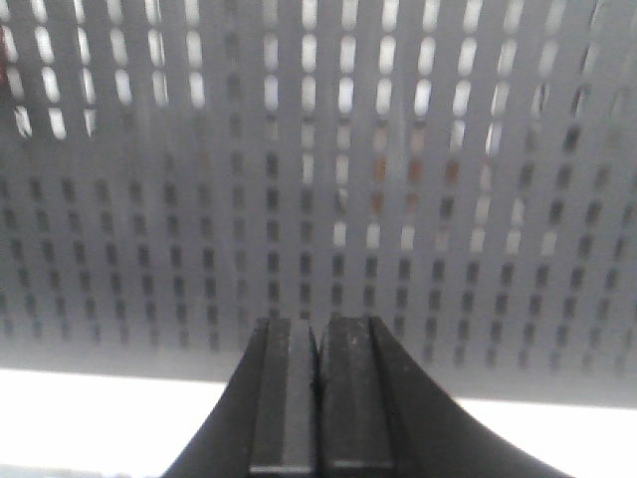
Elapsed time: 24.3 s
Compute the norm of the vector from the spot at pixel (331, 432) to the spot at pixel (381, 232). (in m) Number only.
0.161
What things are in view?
A dark gripper, a white surface and a grey perforated panel.
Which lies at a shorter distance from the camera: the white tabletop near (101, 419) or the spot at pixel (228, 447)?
spot at pixel (228, 447)
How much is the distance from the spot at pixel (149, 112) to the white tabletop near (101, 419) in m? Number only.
0.164
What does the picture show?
Dark gripper fingers are over a bright white surface, with a blurry grey panel full of slots or holes behind it.
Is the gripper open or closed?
It looks closed.
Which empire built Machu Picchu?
The Inca Empire built Machu Picchu.
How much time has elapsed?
24.3 s
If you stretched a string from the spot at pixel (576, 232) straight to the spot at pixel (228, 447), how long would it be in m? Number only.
0.205
